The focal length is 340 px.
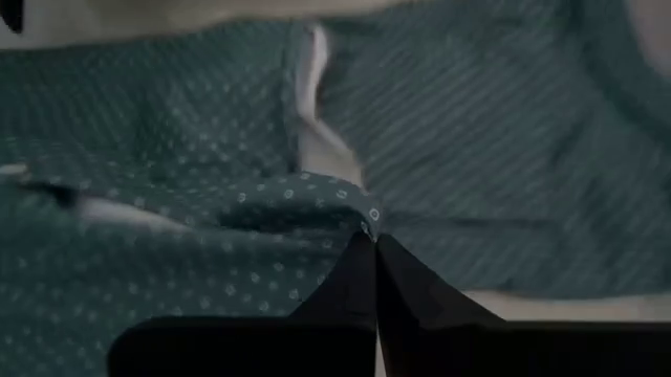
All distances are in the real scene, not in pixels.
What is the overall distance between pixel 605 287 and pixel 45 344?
32.2cm

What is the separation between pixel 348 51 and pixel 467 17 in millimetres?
100

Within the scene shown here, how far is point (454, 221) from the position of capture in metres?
0.21

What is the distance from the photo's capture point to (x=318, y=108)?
0.25m

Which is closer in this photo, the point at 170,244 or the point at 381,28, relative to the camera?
the point at 170,244

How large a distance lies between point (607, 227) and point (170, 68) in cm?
32.1

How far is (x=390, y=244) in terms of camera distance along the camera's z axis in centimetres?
9.7

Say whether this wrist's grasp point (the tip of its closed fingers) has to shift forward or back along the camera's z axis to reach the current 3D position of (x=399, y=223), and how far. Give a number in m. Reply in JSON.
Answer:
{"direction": "forward", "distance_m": 0.107}

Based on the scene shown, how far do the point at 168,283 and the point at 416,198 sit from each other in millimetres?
158

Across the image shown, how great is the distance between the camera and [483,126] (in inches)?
9.38

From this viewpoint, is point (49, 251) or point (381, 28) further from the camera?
point (381, 28)

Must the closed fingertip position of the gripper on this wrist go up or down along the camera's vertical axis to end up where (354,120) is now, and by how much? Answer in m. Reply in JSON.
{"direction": "up", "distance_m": 0.068}

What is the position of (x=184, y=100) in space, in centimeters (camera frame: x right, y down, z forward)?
(-10.5, -6.2, 23.4)

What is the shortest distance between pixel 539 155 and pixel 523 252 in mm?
71

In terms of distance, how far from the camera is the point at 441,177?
8.75 inches

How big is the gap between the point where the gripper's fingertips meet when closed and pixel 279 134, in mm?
138

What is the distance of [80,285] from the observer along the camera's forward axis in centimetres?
19.5

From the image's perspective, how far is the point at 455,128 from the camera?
9.25 inches

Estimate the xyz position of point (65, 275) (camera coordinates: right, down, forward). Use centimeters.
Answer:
(-15.7, 5.0, 19.5)

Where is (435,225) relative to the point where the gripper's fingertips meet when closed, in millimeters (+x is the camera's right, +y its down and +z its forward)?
(52, 4, 106)

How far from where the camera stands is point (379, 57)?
0.27 metres

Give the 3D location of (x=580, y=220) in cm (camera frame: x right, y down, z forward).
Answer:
(15.8, 2.0, 21.8)

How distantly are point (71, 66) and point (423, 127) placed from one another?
0.27m

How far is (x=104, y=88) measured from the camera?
0.25m
